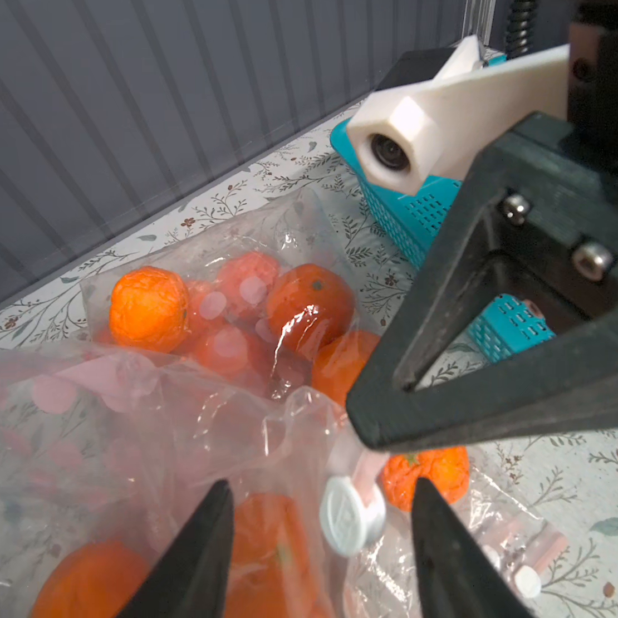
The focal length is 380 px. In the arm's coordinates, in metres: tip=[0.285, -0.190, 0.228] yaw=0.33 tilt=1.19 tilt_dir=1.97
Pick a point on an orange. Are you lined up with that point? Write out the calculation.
Orange: at (150, 297)
Where the gripper would land, going straight down: (320, 496)
Offset right in the picture ≈ -0.143 m
Offset up in the picture ≈ 0.151 m
Picture right, in the arm's axes = (cos(yaw), sin(yaw)) = (cos(0.33), sin(0.33)) = (0.946, 0.324)
Picture up, in the arm's axes = (-sin(yaw), cos(yaw)) = (-0.324, 0.946)
Move = offset right × picture right + offset up × picture up = -0.143 × (0.946, 0.324) + 0.151 × (-0.324, 0.946) = (-0.184, 0.097) m
Goal = tip + move = (0.285, -0.190) + (-0.184, 0.097) = (0.101, -0.093) m
Length of the move = √((-0.184)² + 0.097²) = 0.208 m
Lined up (within 0.02 m)? 0.208 ≥ 0.02, so no
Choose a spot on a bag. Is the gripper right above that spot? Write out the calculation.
Bag: at (243, 297)
Where the gripper would land, going straight down: (320, 496)
Offset right in the picture ≈ -0.093 m
Offset up in the picture ≈ 0.189 m
Picture right, in the arm's axes = (cos(yaw), sin(yaw)) = (cos(0.33), sin(0.33)) = (0.946, 0.324)
Picture up, in the arm's axes = (-sin(yaw), cos(yaw)) = (-0.324, 0.946)
Move = offset right × picture right + offset up × picture up = -0.093 × (0.946, 0.324) + 0.189 × (-0.324, 0.946) = (-0.149, 0.149) m
Goal = tip + move = (0.285, -0.190) + (-0.149, 0.149) = (0.136, -0.041) m
Length of the move = √((-0.149)² + 0.149²) = 0.211 m
Lined up (within 0.02 m)? 0.211 ≥ 0.02, so no
